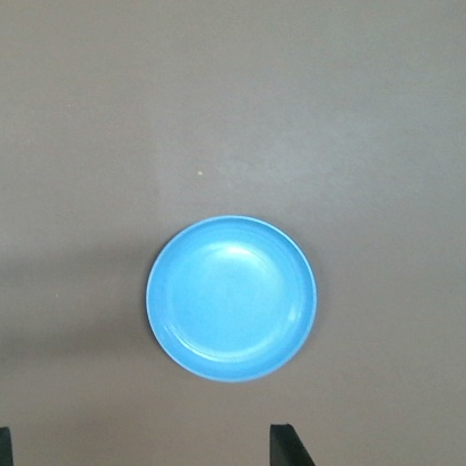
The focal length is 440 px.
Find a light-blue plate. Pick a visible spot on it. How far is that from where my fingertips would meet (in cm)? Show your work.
Where the fingertips would meet: pixel (141, 432), depth ≈ 16.4 cm
Light-blue plate: pixel (231, 283), depth ≈ 52.2 cm
Forward = object depth − fingertip depth = 52.2 − 16.4 = 35.8 cm
Right of the fingertips ≈ 8.3 cm
Down from the fingertips ≈ -4.8 cm
Total distance = √(forward² + right² + down²) = √(35.8² + 8.3² + (-4.8)²) = 37.1 cm
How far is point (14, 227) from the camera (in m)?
0.541
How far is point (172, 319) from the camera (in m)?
0.528
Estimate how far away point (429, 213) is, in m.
0.502
